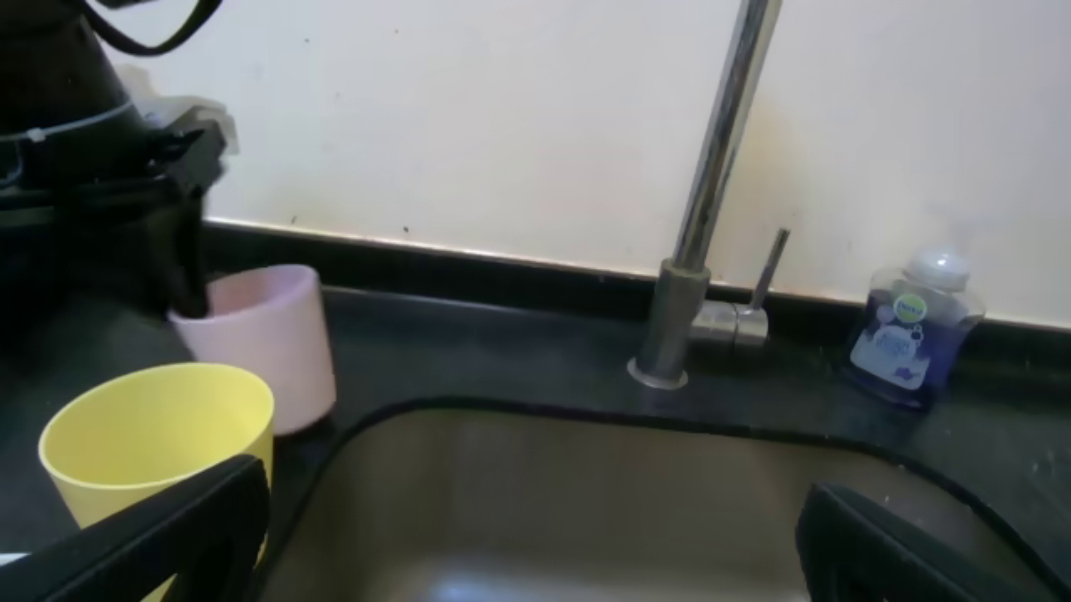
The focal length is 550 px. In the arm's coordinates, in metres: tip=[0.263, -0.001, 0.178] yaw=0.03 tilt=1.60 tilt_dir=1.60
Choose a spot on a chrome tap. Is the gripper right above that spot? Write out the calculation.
Chrome tap: at (713, 184)
Going straight down, the gripper lands: below the image
Gap right in the image ≈ 0.119 m
Gap up in the image ≈ 0.295 m
Image right, in the arm's axes = (cos(yaw), sin(yaw)) = (cos(0.03), sin(0.03)) = (1.000, 0.030)
Image up, in the arm's axes = (-sin(yaw), cos(yaw)) = (-0.030, 1.000)
Move = gap right × image right + gap up × image up = 0.119 × (1.000, 0.030) + 0.295 × (-0.030, 1.000) = (0.110, 0.299) m
Goal = tip + move = (0.263, -0.001) + (0.110, 0.299) = (0.373, 0.298) m
Length of the move = √(0.110² + 0.299²) = 0.319 m
Lined up (within 0.02 m)? 0.319 ≥ 0.02, so no
